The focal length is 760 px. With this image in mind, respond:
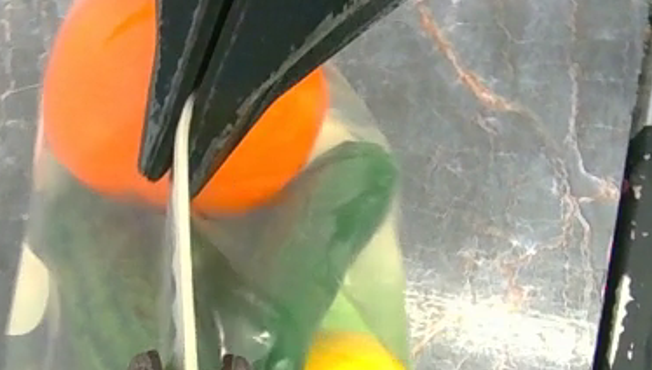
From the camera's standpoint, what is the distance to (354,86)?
1.335 ft

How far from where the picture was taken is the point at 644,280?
0.386m

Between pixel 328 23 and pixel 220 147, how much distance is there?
0.130ft

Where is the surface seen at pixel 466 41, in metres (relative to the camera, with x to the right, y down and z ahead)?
(0.070, -0.073, 0.421)

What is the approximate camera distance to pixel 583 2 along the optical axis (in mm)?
430

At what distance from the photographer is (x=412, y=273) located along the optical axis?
38.2 centimetres

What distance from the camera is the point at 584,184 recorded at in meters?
0.400

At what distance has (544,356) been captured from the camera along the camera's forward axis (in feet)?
1.225

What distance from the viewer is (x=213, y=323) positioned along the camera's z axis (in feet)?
0.505

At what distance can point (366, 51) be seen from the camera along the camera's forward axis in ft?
1.369

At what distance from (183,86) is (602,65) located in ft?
1.081

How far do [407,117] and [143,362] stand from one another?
29.4 centimetres

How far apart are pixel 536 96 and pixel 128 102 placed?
0.908ft

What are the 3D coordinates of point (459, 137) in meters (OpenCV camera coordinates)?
(0.066, -0.023, 0.405)

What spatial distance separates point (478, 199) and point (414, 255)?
4.3 cm

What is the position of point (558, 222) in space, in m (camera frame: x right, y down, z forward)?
(0.112, 0.020, 0.394)

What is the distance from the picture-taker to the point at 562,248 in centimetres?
39.0
